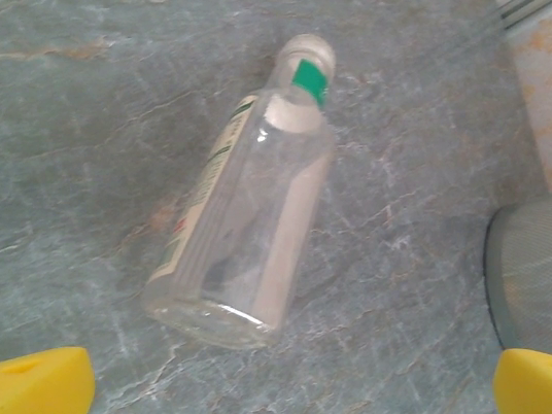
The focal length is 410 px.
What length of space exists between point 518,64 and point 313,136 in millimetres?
590

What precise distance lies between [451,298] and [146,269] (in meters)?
0.277

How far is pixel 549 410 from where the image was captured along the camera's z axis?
0.073m

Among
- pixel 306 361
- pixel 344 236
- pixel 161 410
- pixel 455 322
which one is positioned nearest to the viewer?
pixel 161 410

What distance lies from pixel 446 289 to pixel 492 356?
8.9cm

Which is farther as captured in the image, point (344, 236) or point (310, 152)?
point (344, 236)

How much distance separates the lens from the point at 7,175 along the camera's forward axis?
7.51 inches

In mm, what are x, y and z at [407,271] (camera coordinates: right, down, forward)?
(111, 54, 337)

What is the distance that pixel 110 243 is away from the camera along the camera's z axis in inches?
8.22

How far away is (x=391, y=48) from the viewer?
41.0 centimetres

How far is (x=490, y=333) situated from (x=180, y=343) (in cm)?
31.6

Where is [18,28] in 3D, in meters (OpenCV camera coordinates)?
(-0.131, -0.091, 0.210)

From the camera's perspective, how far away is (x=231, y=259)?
17.1 cm

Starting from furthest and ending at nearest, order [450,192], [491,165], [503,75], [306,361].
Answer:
1. [503,75]
2. [491,165]
3. [450,192]
4. [306,361]

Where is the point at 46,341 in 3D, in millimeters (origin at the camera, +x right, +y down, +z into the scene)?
(-103, 61, 183)

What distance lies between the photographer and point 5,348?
0.174 m

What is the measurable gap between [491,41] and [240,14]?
43.7cm

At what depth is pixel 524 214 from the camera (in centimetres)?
41.3

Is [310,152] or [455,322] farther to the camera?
[455,322]

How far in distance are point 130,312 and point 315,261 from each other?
0.130 m

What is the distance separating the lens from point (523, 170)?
0.524 m

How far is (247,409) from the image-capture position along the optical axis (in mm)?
227

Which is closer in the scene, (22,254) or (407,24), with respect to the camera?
(22,254)
